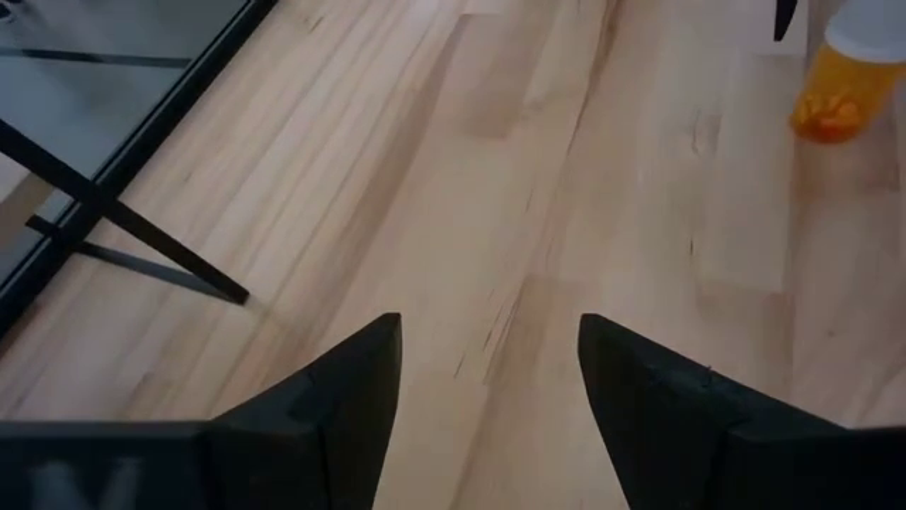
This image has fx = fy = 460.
**Should the camera swing right or left to carry the orange white-capped bottle at column 859, row 58 away from the centre of the view?**
left

**Is the orange white-capped bottle at column 859, row 58 lost if only the left half of the frame is kept?**
yes

